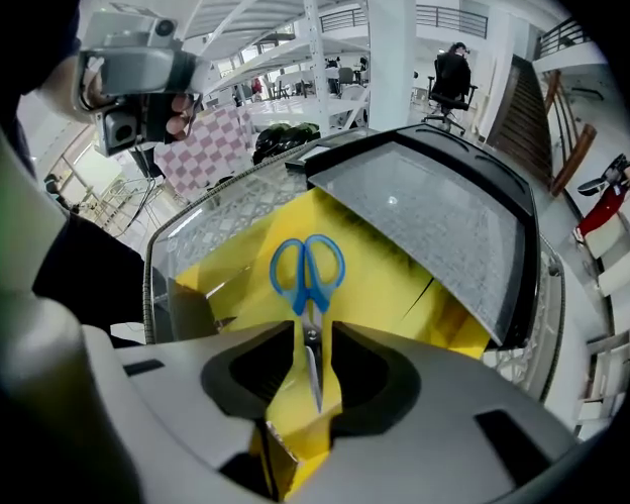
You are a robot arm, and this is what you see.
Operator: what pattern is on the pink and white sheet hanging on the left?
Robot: checkered squares
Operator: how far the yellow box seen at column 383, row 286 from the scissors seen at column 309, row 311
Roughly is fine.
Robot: 7 cm.
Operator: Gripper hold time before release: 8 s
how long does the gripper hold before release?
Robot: It holds for 8 s before release.
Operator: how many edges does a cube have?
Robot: 12 edges
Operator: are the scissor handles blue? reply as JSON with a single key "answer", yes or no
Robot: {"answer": "yes"}
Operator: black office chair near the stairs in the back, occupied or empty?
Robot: It's occupied, someone is sitting in it.
